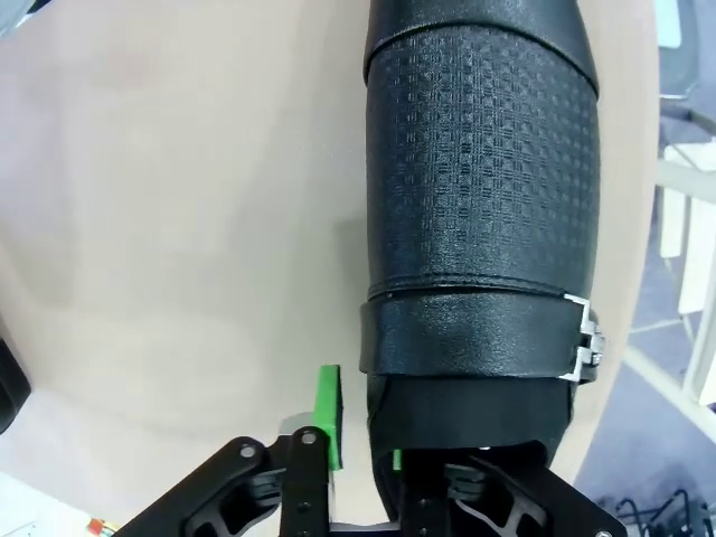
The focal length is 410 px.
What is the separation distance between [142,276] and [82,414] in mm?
210

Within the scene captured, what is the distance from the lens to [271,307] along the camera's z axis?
20.5 centimetres

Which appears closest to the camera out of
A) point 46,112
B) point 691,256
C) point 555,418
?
point 555,418

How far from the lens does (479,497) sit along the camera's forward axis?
9.1 cm

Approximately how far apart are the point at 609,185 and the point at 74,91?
0.26 m

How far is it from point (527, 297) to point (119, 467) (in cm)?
43.0

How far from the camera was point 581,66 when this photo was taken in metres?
0.10

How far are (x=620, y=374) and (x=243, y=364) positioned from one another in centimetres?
150.5

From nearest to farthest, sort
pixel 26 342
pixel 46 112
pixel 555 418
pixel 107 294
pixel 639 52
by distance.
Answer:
pixel 555 418 < pixel 639 52 < pixel 46 112 < pixel 107 294 < pixel 26 342

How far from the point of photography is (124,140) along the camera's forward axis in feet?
0.56

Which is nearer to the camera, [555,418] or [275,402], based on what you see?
[555,418]

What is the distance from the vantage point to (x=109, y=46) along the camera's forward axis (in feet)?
0.48

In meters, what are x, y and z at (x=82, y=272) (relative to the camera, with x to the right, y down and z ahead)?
(-0.174, -0.002, 0.215)

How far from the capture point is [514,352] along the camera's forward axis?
0.307ft

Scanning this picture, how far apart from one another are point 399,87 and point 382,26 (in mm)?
23

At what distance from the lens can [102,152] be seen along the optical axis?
0.571 feet

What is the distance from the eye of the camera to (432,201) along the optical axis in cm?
10.5

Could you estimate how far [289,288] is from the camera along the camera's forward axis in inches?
7.77

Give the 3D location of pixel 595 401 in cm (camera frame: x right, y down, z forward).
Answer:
(14.4, 7.6, 20.9)

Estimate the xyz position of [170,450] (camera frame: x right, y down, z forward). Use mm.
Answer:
(-159, 148, 298)

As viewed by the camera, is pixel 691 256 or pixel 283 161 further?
pixel 691 256

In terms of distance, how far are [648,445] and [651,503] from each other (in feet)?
2.45

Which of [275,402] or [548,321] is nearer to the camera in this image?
[548,321]
